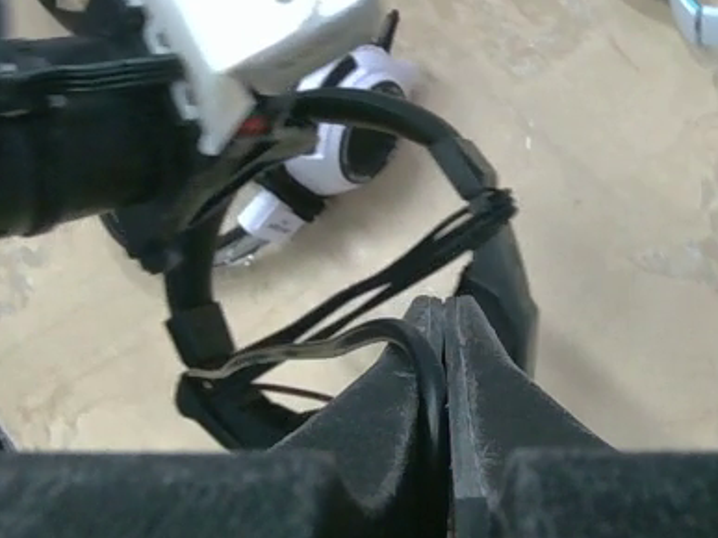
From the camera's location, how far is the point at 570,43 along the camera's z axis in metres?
0.535

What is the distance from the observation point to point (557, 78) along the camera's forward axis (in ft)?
1.739

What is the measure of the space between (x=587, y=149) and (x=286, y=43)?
0.355m

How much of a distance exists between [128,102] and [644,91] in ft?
1.231

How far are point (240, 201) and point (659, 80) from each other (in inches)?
11.47

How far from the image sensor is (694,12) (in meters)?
0.470

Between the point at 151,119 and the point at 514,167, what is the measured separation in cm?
31.6

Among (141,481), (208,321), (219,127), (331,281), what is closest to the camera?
(141,481)

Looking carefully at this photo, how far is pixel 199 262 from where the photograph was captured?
0.351 metres

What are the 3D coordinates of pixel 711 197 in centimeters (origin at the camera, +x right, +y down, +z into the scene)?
(21.9, -4.4, 47.7)

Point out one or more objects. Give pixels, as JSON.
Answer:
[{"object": "cable", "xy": [303, 345]}]

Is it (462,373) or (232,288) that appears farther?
(232,288)

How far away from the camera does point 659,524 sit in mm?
31

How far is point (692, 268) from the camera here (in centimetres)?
46.8

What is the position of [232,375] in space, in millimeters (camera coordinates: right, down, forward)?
(-54, 46, 363)

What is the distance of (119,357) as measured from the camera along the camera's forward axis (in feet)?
1.814

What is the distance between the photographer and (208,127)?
0.764 feet

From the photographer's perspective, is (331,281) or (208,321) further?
(331,281)
